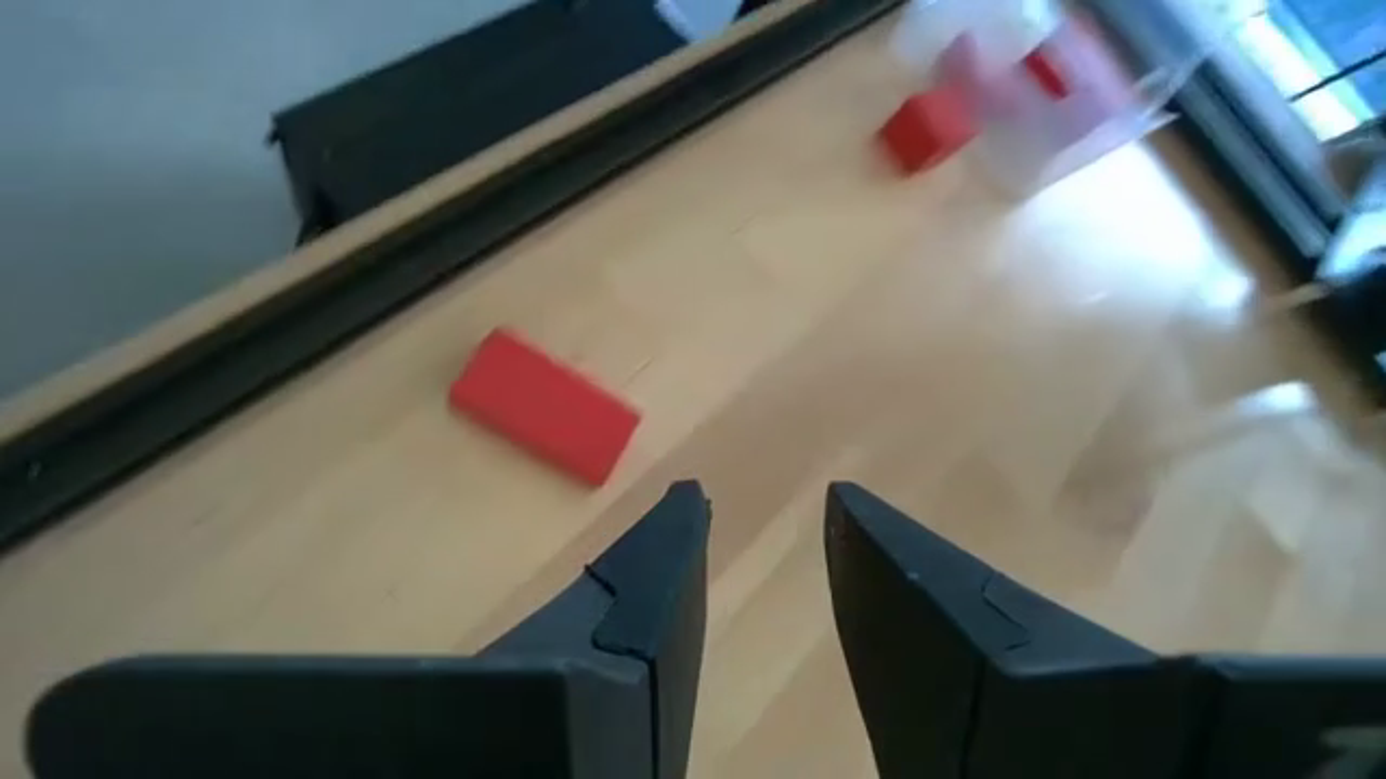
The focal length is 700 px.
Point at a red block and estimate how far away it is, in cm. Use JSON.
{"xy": [522, 392], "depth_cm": 23.9}
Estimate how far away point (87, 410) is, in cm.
18.8
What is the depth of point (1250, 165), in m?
0.480
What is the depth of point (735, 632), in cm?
25.9
